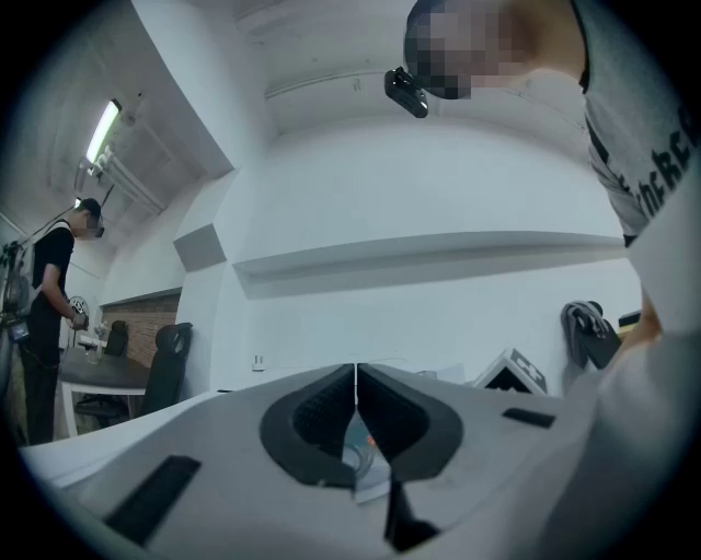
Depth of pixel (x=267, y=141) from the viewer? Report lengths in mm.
Somewhere near 1050 mm.
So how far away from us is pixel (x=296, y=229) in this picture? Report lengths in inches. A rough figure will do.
It's 28 in away.
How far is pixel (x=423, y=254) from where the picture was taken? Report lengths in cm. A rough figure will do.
About 75 cm from the camera.
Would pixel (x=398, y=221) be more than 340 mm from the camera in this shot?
yes
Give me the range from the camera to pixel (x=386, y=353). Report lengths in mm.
It's about 636 mm away.
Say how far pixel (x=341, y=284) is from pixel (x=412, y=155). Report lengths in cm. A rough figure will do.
Just about 85 cm.
